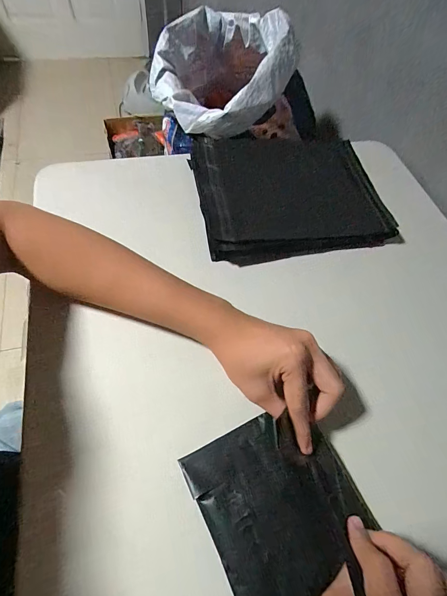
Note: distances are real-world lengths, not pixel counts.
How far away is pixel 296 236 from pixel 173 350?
0.705 feet

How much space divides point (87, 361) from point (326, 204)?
373 millimetres

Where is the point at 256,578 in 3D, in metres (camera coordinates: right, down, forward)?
(0.025, 0.214, 0.233)

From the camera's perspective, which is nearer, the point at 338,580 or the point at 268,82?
the point at 338,580

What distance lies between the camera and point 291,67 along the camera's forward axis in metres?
0.499

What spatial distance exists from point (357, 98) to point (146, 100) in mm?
983

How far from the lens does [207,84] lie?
68.3 centimetres

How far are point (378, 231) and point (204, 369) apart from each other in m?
0.298

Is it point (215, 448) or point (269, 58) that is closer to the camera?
point (215, 448)

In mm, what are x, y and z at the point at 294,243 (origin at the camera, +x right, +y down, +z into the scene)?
(93, -72, 400)

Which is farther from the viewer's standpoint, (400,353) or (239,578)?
(400,353)

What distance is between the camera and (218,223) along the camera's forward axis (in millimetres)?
411

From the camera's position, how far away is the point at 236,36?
22.98 inches

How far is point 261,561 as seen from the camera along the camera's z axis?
0.780ft

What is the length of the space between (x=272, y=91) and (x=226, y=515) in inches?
21.85

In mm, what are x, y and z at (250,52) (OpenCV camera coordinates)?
(53, -489, 608)

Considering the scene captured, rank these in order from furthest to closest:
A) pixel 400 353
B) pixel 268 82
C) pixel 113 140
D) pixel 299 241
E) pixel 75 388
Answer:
pixel 113 140, pixel 400 353, pixel 268 82, pixel 299 241, pixel 75 388

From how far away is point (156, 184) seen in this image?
1.641 ft

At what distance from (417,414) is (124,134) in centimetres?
99.7

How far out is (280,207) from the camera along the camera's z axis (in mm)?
426

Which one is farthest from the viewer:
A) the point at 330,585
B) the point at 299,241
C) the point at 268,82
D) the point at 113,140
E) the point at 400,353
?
the point at 113,140

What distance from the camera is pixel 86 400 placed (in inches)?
11.64

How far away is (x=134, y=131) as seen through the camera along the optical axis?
35.41 inches
